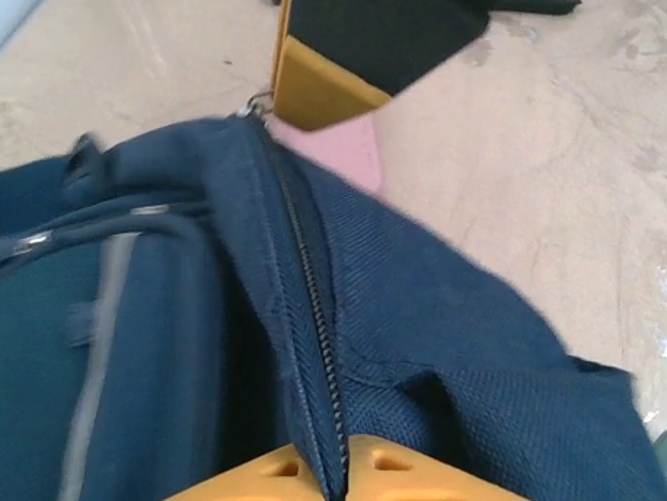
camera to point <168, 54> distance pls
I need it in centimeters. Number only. 52.4
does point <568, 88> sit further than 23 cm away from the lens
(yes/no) Yes.
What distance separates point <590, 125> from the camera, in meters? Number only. 0.401
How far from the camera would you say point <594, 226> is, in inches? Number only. 13.8
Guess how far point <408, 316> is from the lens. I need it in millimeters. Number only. 112
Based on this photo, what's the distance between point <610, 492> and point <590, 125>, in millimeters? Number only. 359
